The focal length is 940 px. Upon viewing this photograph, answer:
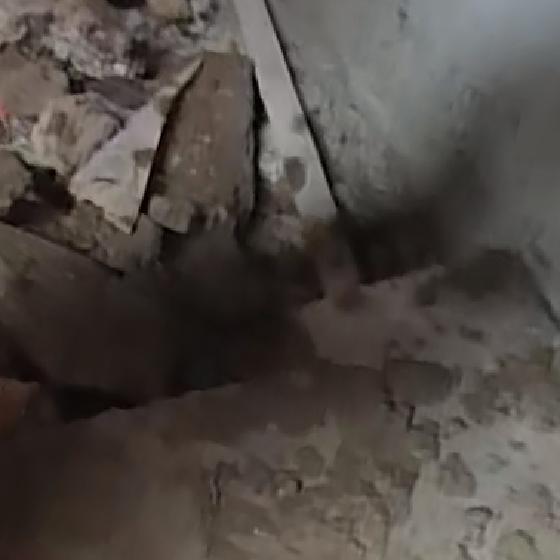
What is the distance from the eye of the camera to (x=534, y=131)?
861mm

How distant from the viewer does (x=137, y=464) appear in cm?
72.0

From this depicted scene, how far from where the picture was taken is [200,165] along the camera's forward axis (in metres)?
1.179

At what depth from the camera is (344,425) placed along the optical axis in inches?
29.07

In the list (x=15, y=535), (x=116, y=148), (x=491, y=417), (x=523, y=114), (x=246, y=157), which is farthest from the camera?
(x=246, y=157)

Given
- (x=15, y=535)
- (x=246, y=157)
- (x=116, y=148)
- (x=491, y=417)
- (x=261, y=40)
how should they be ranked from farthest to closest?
(x=261, y=40) > (x=246, y=157) > (x=116, y=148) > (x=491, y=417) > (x=15, y=535)

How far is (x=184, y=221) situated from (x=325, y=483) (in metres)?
0.415

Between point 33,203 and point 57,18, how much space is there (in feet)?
0.957

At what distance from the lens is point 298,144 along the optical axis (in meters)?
1.204

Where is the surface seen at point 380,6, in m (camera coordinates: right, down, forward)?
(0.121, -0.333, 1.151)

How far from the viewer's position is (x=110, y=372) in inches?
35.69

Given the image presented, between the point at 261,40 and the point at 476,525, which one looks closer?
the point at 476,525

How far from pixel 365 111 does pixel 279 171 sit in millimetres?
135

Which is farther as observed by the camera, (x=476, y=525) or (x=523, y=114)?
(x=523, y=114)

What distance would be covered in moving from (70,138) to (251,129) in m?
0.247

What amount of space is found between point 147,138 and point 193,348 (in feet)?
1.047

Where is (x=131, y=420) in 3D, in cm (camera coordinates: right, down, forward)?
(-11.8, 11.1, 73.8)

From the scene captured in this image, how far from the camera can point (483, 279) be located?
83.6 cm

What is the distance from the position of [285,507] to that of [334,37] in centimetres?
80.3

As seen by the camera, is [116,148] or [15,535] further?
[116,148]

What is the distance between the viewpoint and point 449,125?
98.3 cm

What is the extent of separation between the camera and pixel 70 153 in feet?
3.611

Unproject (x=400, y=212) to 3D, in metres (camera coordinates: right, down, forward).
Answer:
(0.141, -0.079, 1.115)
